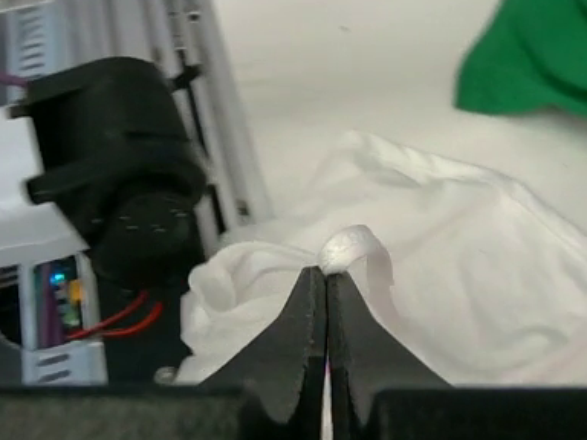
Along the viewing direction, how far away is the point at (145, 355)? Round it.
36 cm

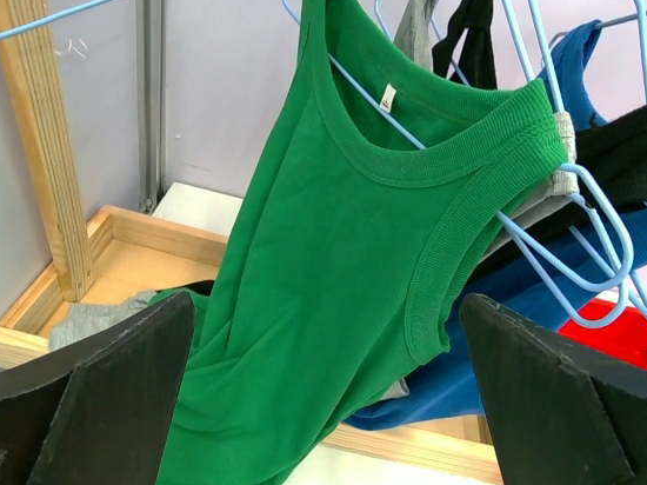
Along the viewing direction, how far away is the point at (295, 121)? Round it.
40 cm

